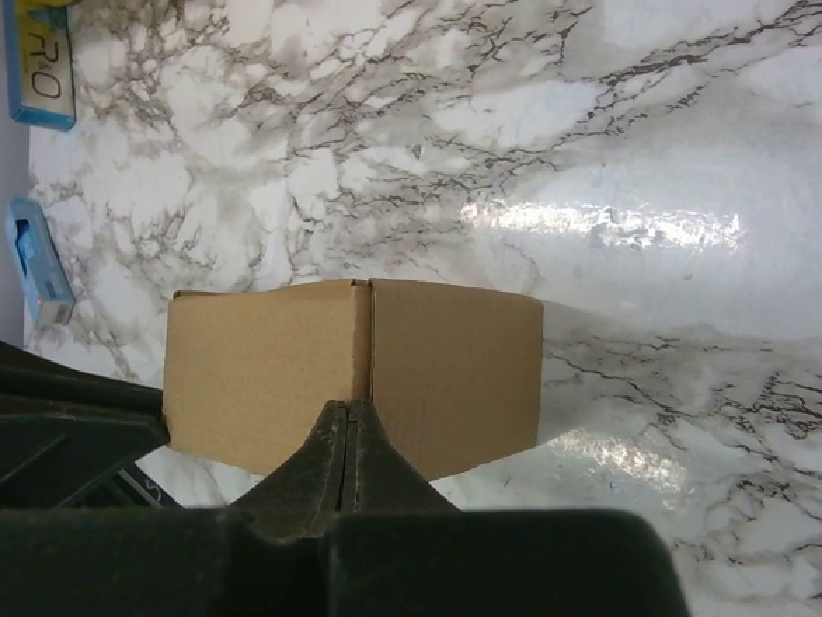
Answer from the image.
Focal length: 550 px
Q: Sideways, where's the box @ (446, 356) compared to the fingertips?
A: right 28 millimetres
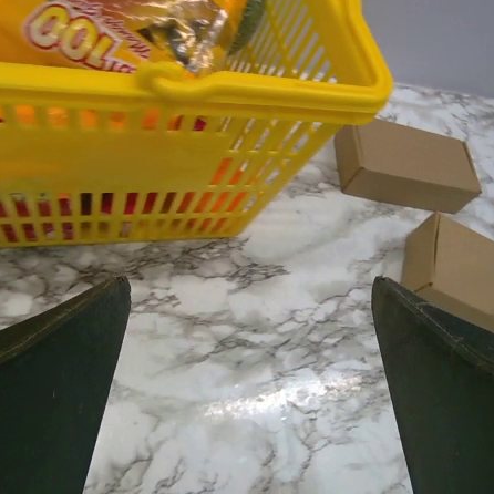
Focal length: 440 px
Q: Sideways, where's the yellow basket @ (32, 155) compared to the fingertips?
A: left 136 millimetres
